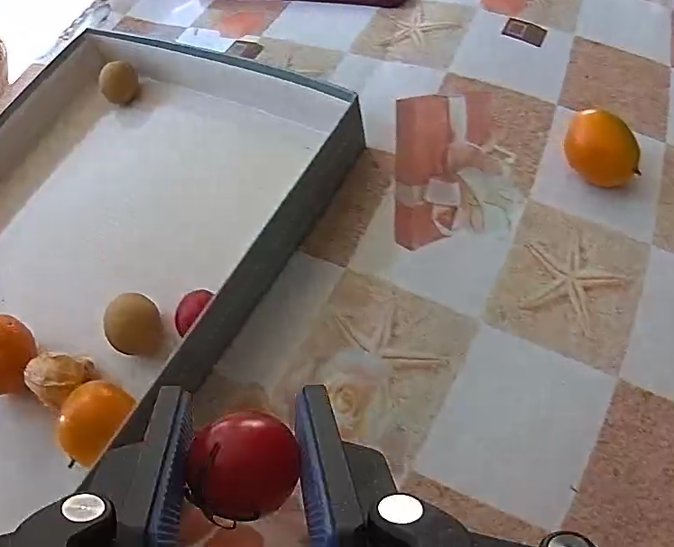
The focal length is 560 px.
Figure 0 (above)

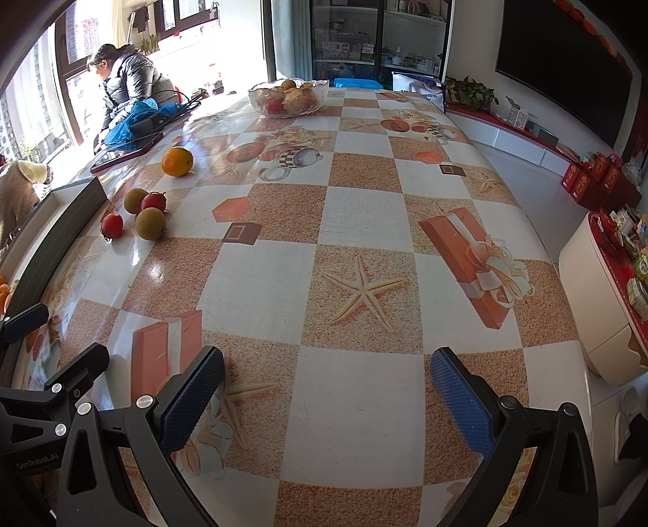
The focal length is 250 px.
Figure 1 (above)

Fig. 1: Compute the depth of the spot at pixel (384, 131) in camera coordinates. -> ~274 mm
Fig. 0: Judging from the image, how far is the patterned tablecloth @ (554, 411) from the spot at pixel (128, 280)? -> ~200 mm
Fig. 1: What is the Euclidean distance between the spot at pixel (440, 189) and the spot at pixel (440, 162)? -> ~54 mm
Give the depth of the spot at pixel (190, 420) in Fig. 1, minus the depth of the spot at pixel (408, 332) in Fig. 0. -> -154 mm
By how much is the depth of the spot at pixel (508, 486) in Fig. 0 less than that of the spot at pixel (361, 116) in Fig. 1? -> 118 mm
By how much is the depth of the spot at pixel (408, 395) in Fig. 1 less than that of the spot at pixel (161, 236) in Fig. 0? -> 163 mm
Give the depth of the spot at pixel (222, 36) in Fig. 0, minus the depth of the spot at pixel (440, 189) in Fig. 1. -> 147 mm
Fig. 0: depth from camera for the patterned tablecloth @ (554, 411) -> ~201 mm
